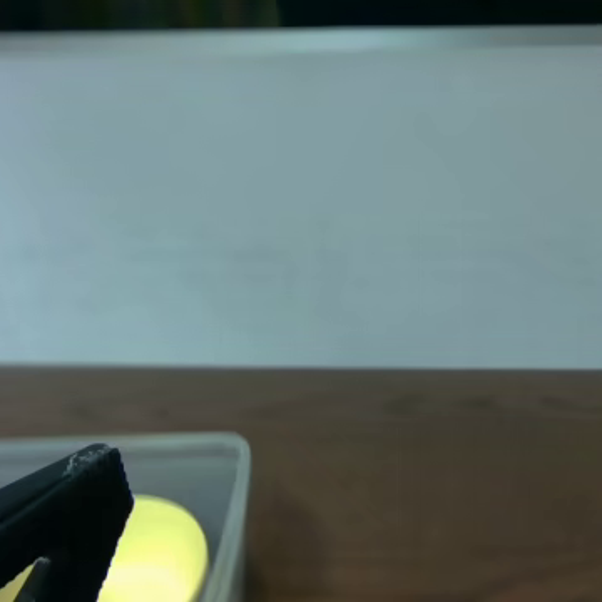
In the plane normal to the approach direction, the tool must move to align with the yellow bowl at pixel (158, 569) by 0.13 metres left and 0.21 metres down.
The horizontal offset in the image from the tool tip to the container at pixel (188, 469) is 0.12 metres left.
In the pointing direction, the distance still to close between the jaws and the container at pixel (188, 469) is 0.18 metres.
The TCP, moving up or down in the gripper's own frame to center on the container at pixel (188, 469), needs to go 0.16 metres down.
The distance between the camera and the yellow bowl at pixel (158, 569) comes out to 0.32 metres.
